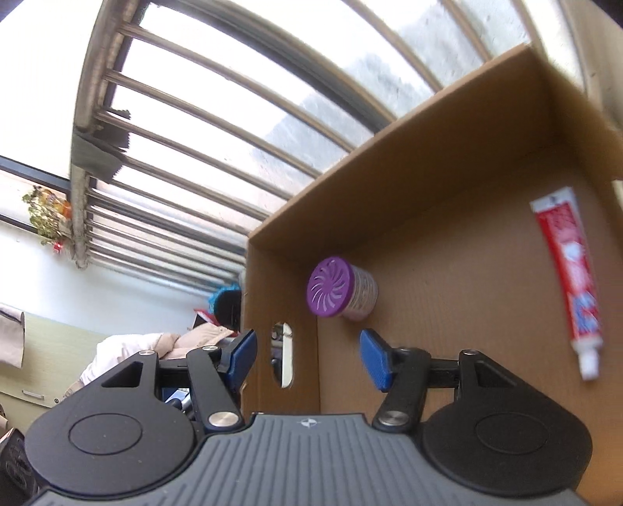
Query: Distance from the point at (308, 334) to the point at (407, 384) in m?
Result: 0.290
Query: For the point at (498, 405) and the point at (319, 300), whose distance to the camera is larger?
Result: point at (319, 300)
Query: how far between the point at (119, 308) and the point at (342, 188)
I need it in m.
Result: 1.463
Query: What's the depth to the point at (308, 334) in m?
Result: 0.353
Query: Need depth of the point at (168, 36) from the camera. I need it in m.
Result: 0.341
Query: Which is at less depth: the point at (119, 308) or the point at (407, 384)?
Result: point at (407, 384)
